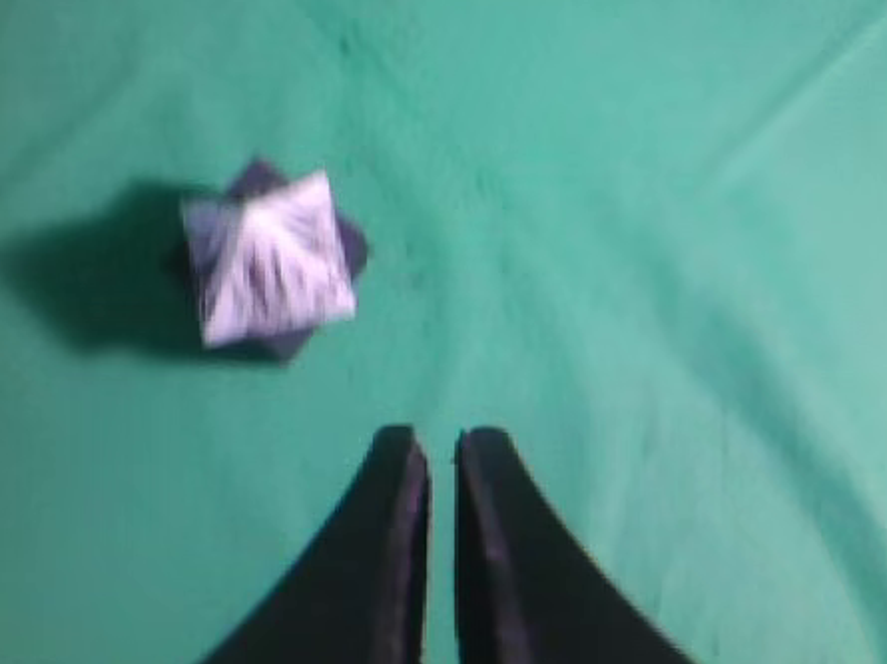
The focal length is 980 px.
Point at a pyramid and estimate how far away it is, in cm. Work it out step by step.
Pixel: (268, 256)
Edges: (193, 276), (341, 244)
Size in the image = sqrt((341 - 193)^2 + (276 - 244)^2) = 151 px
Real size ≈ 5.8 cm
Depth = focal length * real size / size in the image = 980 * 5.8 / 151 = 37.6 cm
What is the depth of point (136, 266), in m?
0.451
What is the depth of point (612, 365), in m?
0.451
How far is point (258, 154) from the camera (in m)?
0.474
